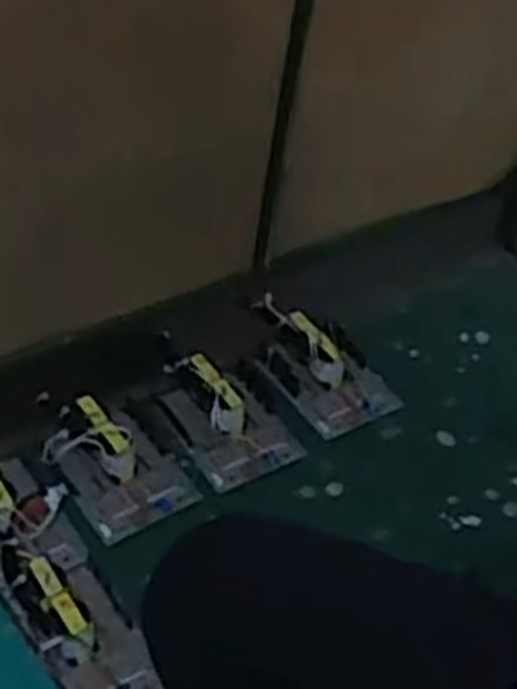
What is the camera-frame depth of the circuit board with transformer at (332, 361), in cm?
121.5
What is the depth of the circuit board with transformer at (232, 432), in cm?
114.1
